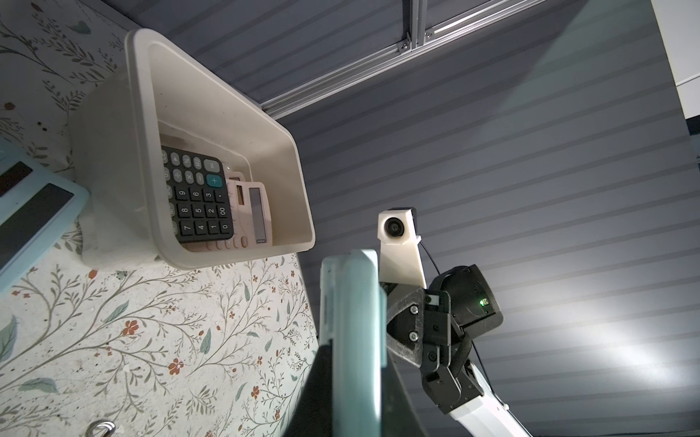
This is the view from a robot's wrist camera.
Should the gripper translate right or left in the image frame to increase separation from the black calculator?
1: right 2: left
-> 1
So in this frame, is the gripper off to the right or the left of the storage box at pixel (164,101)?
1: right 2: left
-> 1
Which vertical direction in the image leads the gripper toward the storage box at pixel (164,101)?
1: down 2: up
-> 2
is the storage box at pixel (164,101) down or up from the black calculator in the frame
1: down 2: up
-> 2
